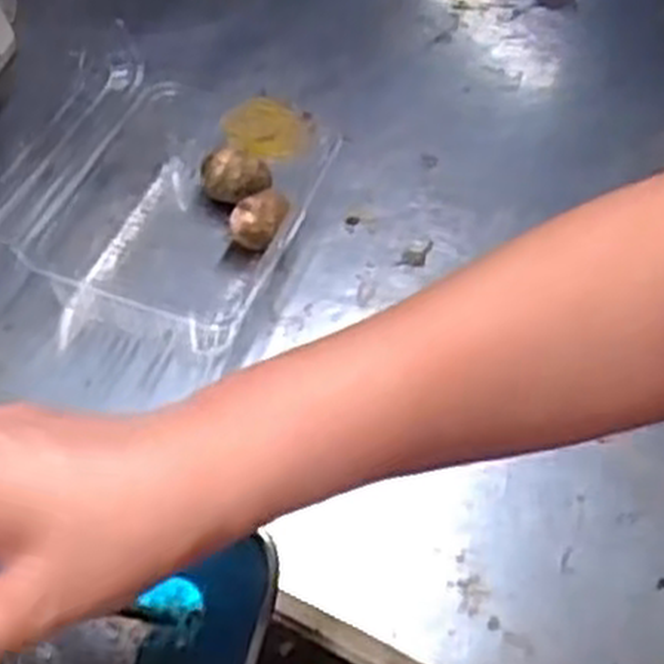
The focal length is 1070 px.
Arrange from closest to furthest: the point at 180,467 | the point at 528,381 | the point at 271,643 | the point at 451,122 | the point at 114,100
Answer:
the point at 180,467
the point at 528,381
the point at 271,643
the point at 114,100
the point at 451,122

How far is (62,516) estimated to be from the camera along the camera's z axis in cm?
30.2

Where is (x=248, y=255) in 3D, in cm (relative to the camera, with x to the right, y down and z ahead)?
(-5.0, -4.6, 63.3)

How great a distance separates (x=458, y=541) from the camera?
0.537 meters

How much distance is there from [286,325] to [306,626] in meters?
0.215

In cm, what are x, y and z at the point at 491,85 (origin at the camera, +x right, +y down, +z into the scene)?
(11.2, -17.4, 74.8)

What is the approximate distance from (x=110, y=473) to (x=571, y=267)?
0.517ft

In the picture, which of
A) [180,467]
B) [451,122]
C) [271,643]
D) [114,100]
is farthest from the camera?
[451,122]

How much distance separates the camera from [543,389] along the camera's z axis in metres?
0.357

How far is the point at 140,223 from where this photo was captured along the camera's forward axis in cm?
64.3

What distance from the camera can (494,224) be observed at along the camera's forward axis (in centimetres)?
66.7

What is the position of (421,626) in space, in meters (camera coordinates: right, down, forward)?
(0.040, 0.132, 0.505)

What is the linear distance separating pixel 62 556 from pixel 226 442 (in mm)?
56

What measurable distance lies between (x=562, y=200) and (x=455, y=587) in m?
0.281

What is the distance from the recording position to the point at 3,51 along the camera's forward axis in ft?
2.120

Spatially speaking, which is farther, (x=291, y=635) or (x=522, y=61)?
(x=522, y=61)

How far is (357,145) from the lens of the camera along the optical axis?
68.7 cm

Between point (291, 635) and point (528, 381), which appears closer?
point (528, 381)

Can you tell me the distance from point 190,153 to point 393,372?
14.99 inches

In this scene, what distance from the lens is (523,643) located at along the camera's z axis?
0.504 meters

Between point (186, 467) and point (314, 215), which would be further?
point (314, 215)

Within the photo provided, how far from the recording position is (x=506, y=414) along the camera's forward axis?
358 millimetres

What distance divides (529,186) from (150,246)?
248 millimetres
